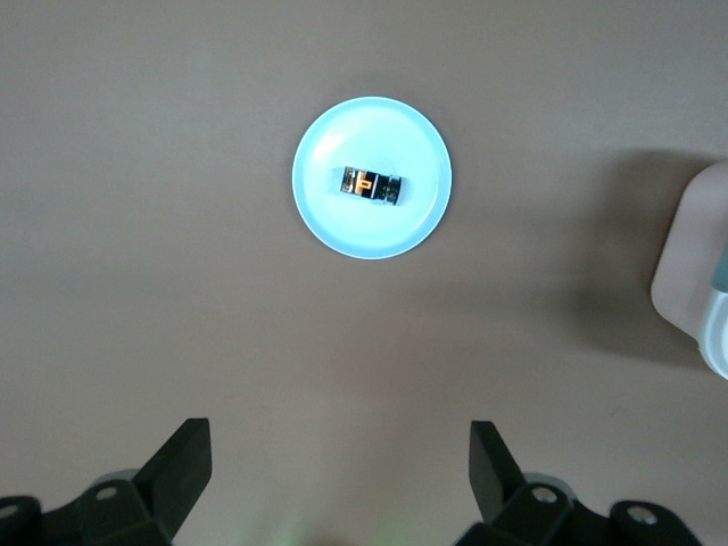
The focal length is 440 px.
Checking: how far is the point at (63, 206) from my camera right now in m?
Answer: ~0.553 m.
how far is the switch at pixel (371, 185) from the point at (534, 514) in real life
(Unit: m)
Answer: ~0.430 m.
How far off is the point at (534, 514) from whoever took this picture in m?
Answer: ~0.098 m.
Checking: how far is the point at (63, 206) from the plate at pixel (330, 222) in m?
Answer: ~0.341 m.
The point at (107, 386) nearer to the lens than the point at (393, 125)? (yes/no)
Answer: No.
